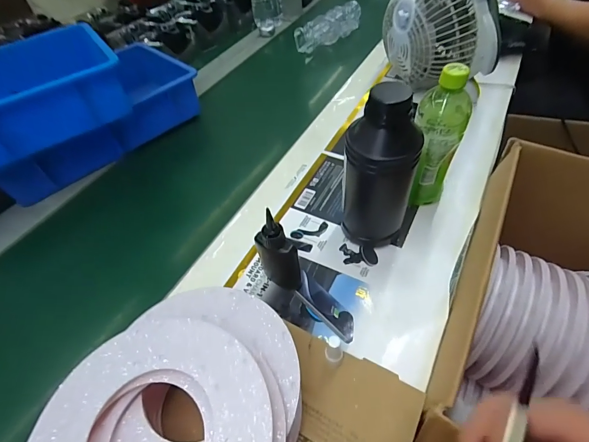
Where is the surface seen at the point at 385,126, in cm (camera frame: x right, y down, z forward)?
(9.6, -10.0, 35.5)

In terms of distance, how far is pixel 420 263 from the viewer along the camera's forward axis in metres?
0.468

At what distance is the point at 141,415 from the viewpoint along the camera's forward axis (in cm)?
31.1

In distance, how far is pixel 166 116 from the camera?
2.208 feet

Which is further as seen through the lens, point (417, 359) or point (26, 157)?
point (26, 157)

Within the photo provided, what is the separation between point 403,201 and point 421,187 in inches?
3.55

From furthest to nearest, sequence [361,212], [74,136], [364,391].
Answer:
[74,136] > [361,212] > [364,391]

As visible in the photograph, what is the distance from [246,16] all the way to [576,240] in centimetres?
104.3

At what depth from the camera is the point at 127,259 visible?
788 millimetres

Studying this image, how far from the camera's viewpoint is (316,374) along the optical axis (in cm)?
38.3

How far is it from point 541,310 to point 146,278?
779mm

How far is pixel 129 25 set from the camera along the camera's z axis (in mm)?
914

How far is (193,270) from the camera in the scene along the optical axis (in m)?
0.480

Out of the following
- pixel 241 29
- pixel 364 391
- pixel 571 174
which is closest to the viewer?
pixel 364 391

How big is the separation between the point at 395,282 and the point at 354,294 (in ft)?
0.190

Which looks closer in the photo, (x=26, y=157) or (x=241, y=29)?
(x=26, y=157)

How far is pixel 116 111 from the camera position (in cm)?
57.1

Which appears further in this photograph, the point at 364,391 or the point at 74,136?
the point at 74,136

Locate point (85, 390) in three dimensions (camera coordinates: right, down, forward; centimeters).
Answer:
(-18.2, 14.8, 29.5)

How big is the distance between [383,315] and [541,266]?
9.01 inches

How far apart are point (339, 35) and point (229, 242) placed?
0.685m

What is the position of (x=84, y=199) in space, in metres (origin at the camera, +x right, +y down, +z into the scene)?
(-0.388, -0.040, 0.622)

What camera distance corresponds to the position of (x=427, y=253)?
1.571 feet
